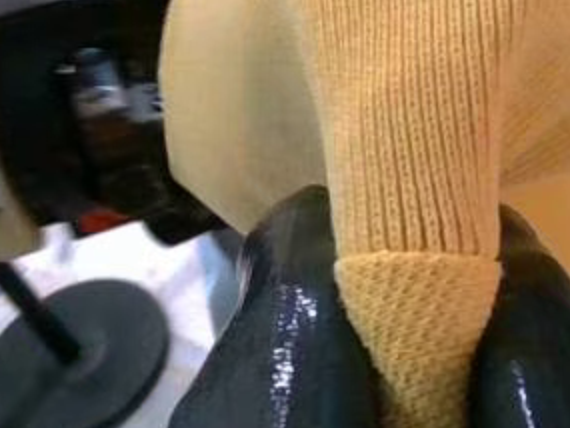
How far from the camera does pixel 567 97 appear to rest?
88 mm

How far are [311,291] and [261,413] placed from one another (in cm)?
1.2

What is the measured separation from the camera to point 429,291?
0.206 feet

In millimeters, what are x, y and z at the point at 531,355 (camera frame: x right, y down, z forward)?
(18, 10, 60)

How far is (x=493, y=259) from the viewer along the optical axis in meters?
0.066

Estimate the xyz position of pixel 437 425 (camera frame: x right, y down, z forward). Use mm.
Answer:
(12, 16, 62)

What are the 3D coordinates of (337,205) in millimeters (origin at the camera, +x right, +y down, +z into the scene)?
(5, -1, 71)

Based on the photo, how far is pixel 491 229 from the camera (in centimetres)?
6.7

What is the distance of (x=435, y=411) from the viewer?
6.2 centimetres

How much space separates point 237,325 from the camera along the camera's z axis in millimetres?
69

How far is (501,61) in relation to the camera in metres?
0.075

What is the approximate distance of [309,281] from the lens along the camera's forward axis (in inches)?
2.63

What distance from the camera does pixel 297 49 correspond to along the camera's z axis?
87mm

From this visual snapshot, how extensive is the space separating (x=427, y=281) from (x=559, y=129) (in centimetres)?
3.7
